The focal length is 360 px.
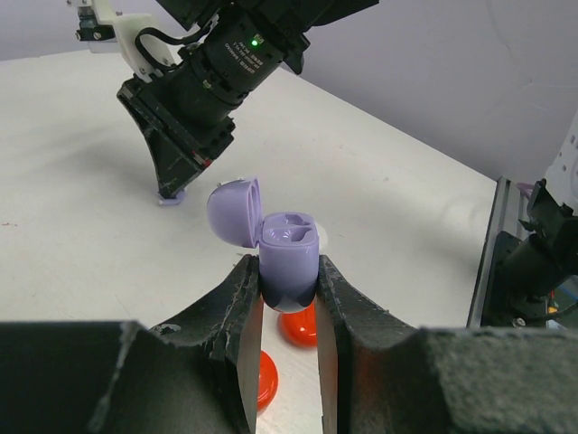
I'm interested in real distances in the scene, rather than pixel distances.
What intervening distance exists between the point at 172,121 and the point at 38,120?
0.787 ft

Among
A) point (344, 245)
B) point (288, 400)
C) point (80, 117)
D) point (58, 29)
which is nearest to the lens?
point (288, 400)

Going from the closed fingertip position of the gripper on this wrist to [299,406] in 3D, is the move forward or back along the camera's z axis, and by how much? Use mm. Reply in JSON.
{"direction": "forward", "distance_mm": 124}

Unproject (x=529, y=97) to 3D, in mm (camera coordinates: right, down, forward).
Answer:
(421, -216, 613)

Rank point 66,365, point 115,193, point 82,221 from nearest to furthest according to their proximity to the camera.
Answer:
1. point 66,365
2. point 82,221
3. point 115,193

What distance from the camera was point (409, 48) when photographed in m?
0.669

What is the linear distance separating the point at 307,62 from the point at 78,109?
19.50 inches

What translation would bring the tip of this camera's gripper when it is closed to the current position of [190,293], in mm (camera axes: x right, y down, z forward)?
(-89, 47, 169)

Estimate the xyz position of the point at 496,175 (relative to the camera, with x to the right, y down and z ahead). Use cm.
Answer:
(41.2, -8.9, 69.9)

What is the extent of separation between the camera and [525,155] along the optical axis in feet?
2.158

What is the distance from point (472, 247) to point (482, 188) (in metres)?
0.189

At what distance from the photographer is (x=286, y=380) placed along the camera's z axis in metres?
0.285

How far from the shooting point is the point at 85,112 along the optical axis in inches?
18.38

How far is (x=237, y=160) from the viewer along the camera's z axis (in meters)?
0.483

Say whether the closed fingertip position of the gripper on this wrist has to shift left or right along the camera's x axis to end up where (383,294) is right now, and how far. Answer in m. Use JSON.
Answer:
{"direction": "right", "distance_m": 0.102}

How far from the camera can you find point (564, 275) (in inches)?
15.71

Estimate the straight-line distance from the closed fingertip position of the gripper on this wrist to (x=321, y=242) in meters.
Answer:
0.275

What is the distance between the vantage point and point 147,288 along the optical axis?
309 millimetres

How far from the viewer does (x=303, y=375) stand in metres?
0.292

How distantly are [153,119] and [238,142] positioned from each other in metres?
0.209

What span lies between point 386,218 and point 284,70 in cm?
45.9

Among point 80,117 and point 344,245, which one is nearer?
point 344,245

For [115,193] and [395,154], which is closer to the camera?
[115,193]

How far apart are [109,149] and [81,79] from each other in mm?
181

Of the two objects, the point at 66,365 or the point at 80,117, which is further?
the point at 80,117

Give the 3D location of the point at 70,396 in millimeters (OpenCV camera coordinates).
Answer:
(-19, 15, 30)

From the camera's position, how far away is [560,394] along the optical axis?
1.18 inches
